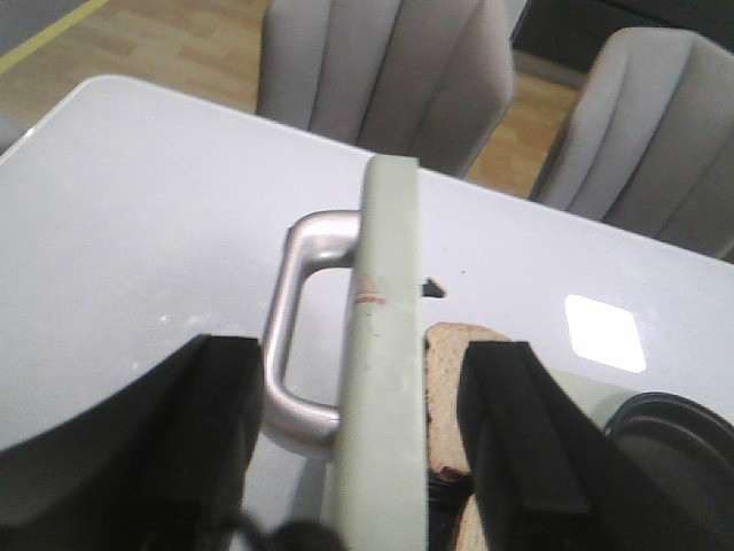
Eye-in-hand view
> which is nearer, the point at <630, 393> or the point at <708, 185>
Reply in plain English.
The point at <630, 393>, I think.
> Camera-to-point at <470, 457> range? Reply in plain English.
The point at <470, 457> sits about 4.2 inches away.
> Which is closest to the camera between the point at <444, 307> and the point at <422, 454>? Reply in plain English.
The point at <422, 454> is closer.
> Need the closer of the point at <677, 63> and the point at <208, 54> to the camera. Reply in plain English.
The point at <677, 63>, it seems.
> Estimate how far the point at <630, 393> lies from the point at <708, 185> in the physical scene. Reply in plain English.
It comes to 35.0 inches.
